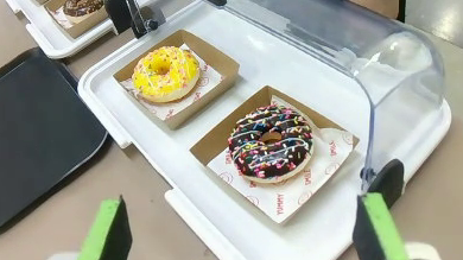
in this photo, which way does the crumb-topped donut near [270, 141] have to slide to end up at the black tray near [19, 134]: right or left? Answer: Left
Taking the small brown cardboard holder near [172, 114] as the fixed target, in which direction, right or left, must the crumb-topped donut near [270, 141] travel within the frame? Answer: Left
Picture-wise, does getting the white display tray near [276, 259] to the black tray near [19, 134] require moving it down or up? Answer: Up
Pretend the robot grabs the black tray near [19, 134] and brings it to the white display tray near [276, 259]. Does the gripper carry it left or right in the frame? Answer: Right
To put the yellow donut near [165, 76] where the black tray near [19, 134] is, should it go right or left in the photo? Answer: Left
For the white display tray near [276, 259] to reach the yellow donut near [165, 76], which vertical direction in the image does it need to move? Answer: Up
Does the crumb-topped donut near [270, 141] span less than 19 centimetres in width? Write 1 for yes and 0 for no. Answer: 1
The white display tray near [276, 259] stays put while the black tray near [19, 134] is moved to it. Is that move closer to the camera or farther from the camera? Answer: Closer
